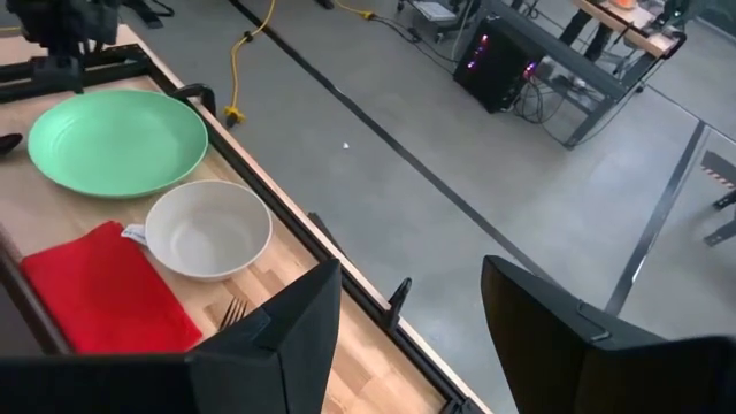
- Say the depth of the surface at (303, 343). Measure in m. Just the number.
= 0.067
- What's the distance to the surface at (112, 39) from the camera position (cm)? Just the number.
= 56.0
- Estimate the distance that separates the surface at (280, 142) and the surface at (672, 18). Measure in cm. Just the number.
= 249.4
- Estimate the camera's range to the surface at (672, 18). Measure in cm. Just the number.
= 228.7
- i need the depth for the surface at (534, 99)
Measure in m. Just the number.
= 2.994
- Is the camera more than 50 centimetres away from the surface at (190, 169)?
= yes
